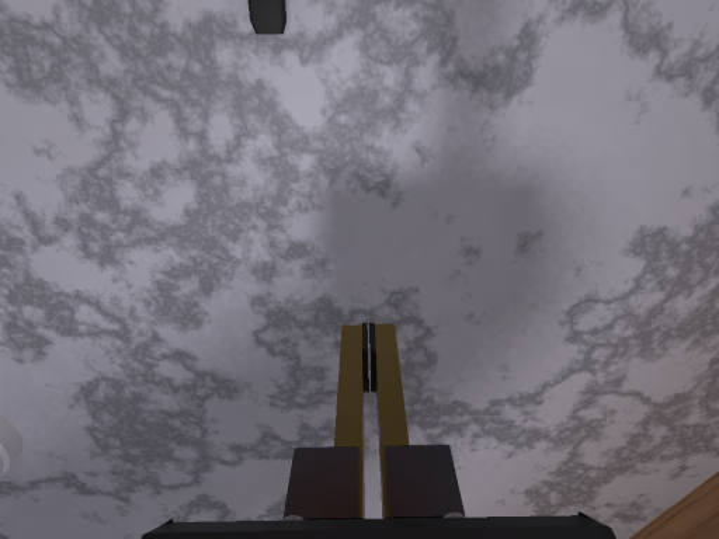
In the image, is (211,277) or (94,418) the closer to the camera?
(211,277)

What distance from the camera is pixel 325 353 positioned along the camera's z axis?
1.056ft

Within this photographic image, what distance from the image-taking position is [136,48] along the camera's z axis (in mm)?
215

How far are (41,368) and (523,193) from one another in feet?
1.290

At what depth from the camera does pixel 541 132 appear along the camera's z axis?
9.45 inches

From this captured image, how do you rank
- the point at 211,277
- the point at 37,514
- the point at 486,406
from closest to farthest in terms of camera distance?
the point at 211,277 < the point at 486,406 < the point at 37,514

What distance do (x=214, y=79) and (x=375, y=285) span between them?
0.165 m

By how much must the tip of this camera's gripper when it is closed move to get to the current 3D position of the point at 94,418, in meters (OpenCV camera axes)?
(-0.239, 0.102, 0.188)

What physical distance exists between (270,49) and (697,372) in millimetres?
411

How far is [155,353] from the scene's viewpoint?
319 millimetres

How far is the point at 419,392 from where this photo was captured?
345mm

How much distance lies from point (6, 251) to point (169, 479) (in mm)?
260

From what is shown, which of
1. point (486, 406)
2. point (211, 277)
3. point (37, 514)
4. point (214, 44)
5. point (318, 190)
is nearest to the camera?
point (214, 44)

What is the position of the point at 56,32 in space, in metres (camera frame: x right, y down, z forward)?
(-0.160, -0.125, 0.211)

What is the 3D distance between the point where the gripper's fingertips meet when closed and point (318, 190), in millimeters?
124

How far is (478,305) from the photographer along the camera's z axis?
11.86 inches

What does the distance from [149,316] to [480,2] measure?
0.297 metres

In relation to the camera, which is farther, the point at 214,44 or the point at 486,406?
the point at 486,406

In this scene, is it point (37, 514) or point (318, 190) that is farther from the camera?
point (37, 514)

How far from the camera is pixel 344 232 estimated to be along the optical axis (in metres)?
0.270

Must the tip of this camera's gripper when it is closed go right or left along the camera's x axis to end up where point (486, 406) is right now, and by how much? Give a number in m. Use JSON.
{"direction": "right", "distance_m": 0.109}

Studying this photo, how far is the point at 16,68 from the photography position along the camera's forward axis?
0.219 m

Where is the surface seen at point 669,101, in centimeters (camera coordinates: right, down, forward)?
(18.0, -9.8, 23.2)

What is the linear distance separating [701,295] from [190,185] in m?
0.373

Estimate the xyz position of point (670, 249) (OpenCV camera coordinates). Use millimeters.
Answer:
(218, -14, 280)

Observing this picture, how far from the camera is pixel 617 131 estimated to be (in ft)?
0.788

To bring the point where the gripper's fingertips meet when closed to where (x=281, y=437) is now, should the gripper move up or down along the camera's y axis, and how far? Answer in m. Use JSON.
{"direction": "down", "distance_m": 0.124}
